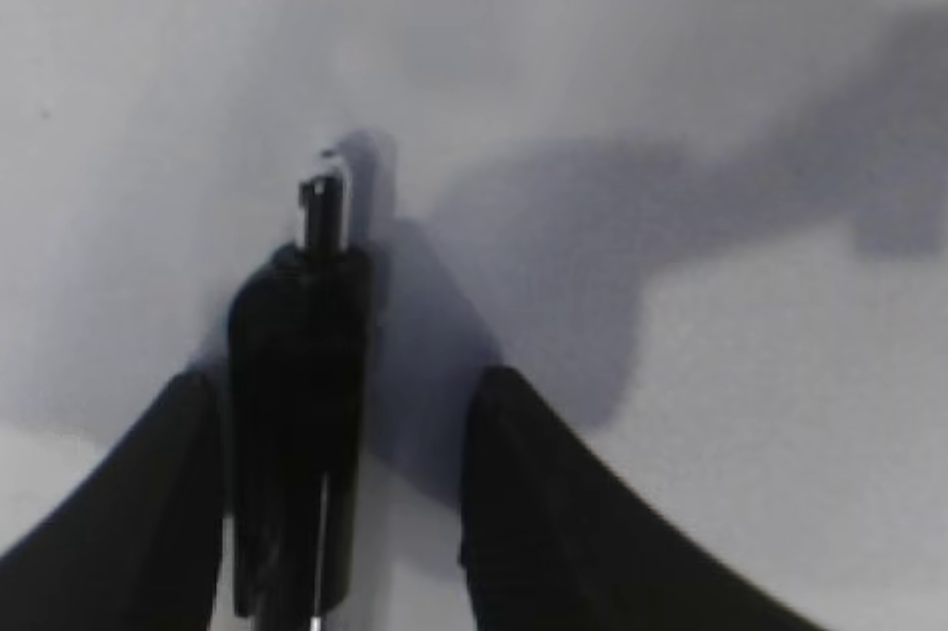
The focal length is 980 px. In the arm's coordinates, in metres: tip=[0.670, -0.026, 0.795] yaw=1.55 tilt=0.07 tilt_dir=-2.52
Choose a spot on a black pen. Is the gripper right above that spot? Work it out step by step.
Black pen: pixel (299, 453)
Going straight down, the gripper lands at: (336, 398)
Offset right in the image ≈ -0.004 m
Offset up in the image ≈ 0.000 m
Image right, in the arm's axes = (cos(yaw), sin(yaw)) = (cos(1.55), sin(1.55)) = (0.021, 1.000)
Image up, in the arm's axes = (-sin(yaw), cos(yaw)) = (-1.000, 0.021)
Move = offset right × image right + offset up × image up = -0.004 × (0.021, 1.000) + 0.000 × (-1.000, 0.021) = (0.000, -0.004) m
New position = tip + move = (0.670, -0.026) + (0.000, -0.004) = (0.670, -0.030) m
Distance to move = √(0.000² + (-0.004)²) = 0.004 m
Lined up (within 0.02 m)? 0.004 < 0.02, so yes
